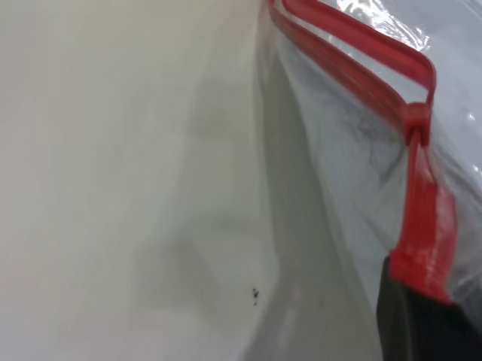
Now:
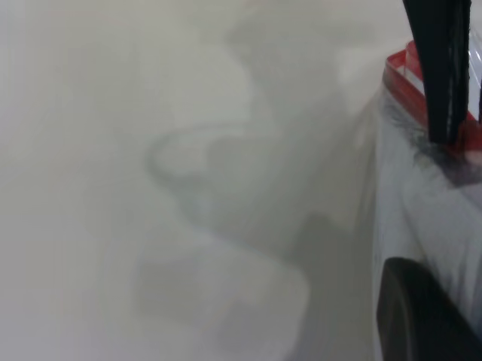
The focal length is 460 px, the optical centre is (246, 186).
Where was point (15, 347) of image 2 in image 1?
[18, 118]
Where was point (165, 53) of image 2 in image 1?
out of view
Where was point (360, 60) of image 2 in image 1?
out of view
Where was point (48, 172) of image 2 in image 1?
out of view
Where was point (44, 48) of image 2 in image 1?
out of view
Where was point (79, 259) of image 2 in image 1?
[88, 50]
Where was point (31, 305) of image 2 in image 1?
[37, 84]
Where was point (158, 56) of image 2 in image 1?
out of view
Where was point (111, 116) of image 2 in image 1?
out of view
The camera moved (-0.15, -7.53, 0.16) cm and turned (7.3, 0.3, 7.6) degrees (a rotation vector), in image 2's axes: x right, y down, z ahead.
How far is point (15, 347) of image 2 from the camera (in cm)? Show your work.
In image 1: (18, 118)
Lens distortion: small
With the camera's turn undone = (18, 118) rotated by (-7.3, -0.3, -7.6) degrees = (13, 207)
Disparity in y = 207 - 347 = -140 px
Pixels from centre = 207 - 186 = 21 px
Depth = (focal length · move down - pixels from centre · move ahead) / disparity = (460 · (-7.53) - 21 · 0.16) / (-140) = (-3463.8 - 3.36) / (-140) = -3467.16 / (-140) = 24.8 cm
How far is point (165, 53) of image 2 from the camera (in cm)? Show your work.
In image 1: out of view, so can't triangulate
Estimated depth ≈ 36.6 cm
